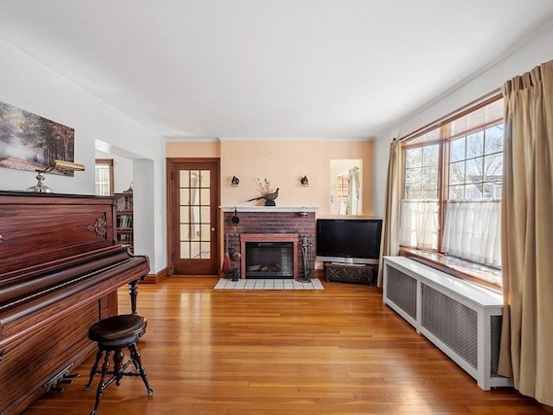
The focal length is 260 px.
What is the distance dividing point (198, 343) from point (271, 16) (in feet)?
9.07

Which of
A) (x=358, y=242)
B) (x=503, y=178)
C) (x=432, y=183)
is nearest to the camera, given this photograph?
(x=503, y=178)

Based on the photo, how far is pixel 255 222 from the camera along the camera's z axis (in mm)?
4684

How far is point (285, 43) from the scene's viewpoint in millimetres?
1935

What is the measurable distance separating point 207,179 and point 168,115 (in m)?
1.58

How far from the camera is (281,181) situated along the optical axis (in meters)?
4.74

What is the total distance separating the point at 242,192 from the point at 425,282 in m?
3.13

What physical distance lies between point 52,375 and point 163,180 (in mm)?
3369

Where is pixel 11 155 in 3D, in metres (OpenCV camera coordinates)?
(-1.97, -0.39, 1.93)

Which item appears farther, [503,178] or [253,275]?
[253,275]

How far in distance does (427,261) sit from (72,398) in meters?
3.54

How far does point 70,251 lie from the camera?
5.92ft

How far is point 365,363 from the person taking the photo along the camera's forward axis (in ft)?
7.38

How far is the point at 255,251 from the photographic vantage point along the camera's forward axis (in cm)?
472

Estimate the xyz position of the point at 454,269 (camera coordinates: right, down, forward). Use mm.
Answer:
(1793, 628, 2672)

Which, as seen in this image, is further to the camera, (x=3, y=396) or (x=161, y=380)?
(x=161, y=380)

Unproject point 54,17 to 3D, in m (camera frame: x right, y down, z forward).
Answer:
(-1.41, -1.20, 1.66)

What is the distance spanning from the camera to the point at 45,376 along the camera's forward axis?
6.13 ft

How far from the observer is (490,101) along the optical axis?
7.67ft

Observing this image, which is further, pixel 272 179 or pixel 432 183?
pixel 272 179

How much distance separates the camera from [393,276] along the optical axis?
3.40m

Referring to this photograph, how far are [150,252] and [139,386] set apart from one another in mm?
2811

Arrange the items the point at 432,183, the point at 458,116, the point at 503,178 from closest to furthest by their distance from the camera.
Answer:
1. the point at 503,178
2. the point at 458,116
3. the point at 432,183
